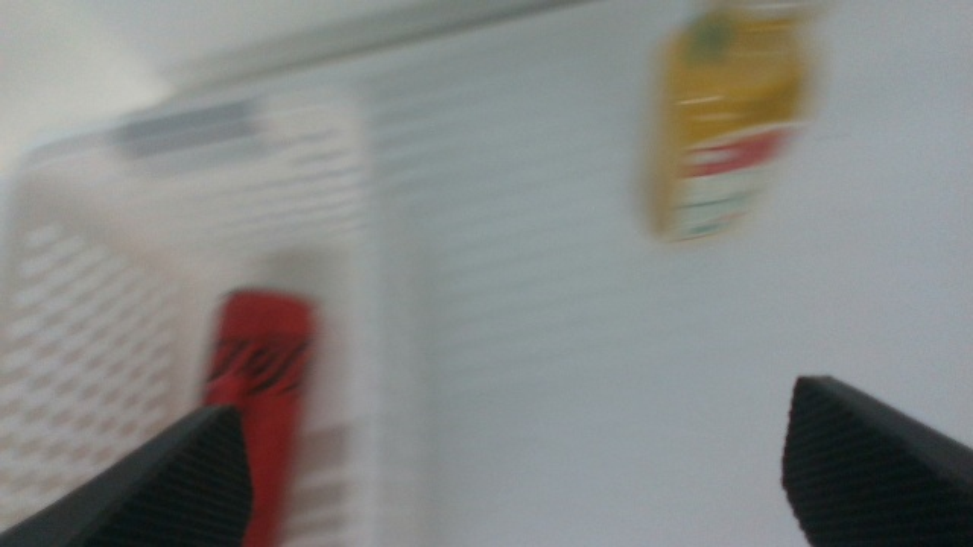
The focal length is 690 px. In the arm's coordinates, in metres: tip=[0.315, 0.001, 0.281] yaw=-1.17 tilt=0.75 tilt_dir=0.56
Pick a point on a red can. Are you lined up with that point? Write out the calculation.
Red can: pixel (262, 397)
Where the gripper would land if lowered straight down: (588, 498)
Error right in the picture ≈ -0.167 m
Error up in the picture ≈ 0.059 m
Picture right, in the arm's axes = (cos(yaw), sin(yaw)) = (cos(-1.17), sin(-1.17)) = (0.390, -0.921)
Picture up, in the arm's axes = (-sin(yaw), cos(yaw)) = (0.921, 0.390)
Move = error right × picture right + error up × picture up = -0.167 × (0.390, -0.921) + 0.059 × (0.921, 0.390) = (-0.011, 0.177) m
New position = tip + move = (0.315, 0.001) + (-0.011, 0.177) = (0.304, 0.178) m
Distance to move = √((-0.011)² + 0.177²) = 0.177 m
Lined up (within 0.02 m)? 0.177 ≥ 0.02, so no
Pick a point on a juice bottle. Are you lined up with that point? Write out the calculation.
Juice bottle: pixel (730, 122)
Where the gripper would land if lowered straight down: (588, 498)
Error right in the picture ≈ 0.080 m
Error up in the picture ≈ 0.143 m
Picture right, in the arm's axes = (cos(yaw), sin(yaw)) = (cos(-1.17), sin(-1.17)) = (0.390, -0.921)
Picture up, in the arm's axes = (-sin(yaw), cos(yaw)) = (0.921, 0.390)
Move = error right × picture right + error up × picture up = 0.080 × (0.390, -0.921) + 0.143 × (0.921, 0.390) = (0.163, -0.018) m
New position = tip + move = (0.315, 0.001) + (0.163, -0.018) = (0.478, -0.017) m
Distance to move = √(0.163² + (-0.018)²) = 0.164 m
Lined up (within 0.02 m)? 0.164 ≥ 0.02, so no
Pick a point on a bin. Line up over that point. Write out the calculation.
Bin: pixel (91, 306)
Where the gripper would land if lowered straight down: (588, 498)
Error right in the picture ≈ -0.249 m
Error up in the picture ≈ 0.108 m
Picture right, in the arm's axes = (cos(yaw), sin(yaw)) = (cos(-1.17), sin(-1.17)) = (0.390, -0.921)
Picture up, in the arm's axes = (-sin(yaw), cos(yaw)) = (0.921, 0.390)
Move = error right × picture right + error up × picture up = -0.249 × (0.390, -0.921) + 0.108 × (0.921, 0.390) = (0.002, 0.271) m
New position = tip + move = (0.315, 0.001) + (0.002, 0.271) = (0.317, 0.272) m
Distance to move = √(0.002² + 0.271²) = 0.271 m
Lined up before moving (within 0.02 m)? 0.271 ≥ 0.02, so no
